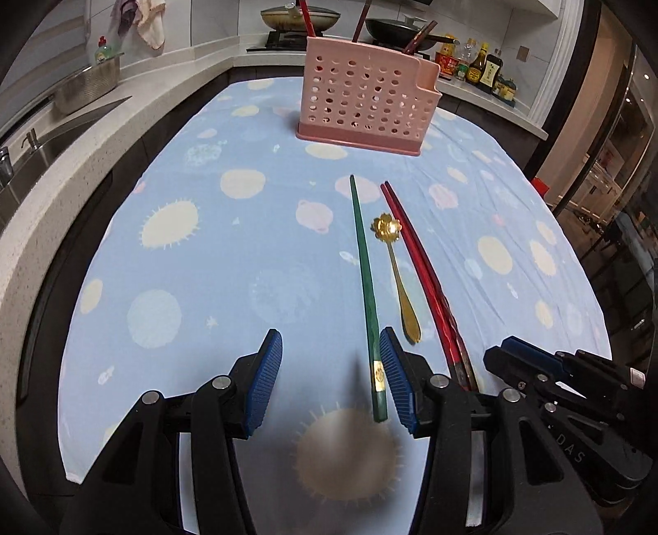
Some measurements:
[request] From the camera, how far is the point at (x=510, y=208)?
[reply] around 11.9 inches
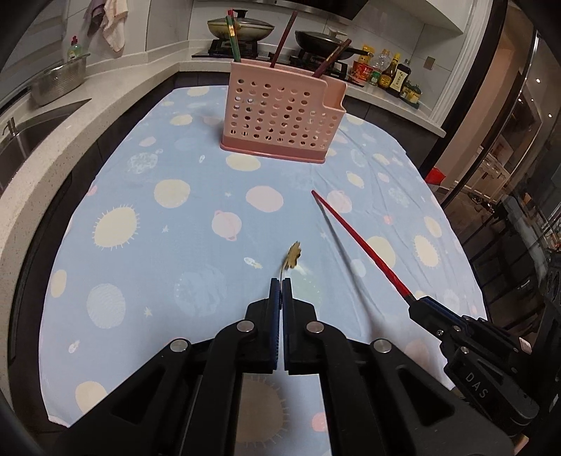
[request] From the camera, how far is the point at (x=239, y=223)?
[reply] around 9.6 inches
